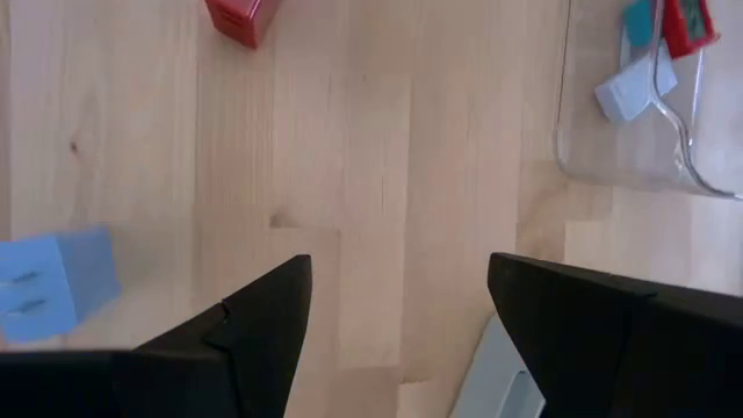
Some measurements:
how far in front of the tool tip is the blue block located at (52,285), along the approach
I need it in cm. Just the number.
5.1

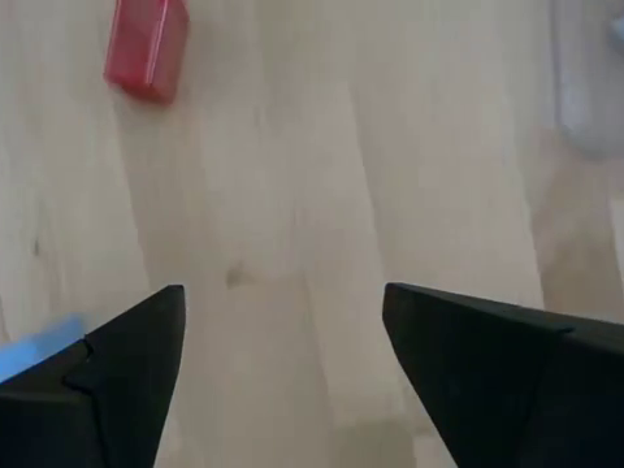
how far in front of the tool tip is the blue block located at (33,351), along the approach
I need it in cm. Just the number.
7.9

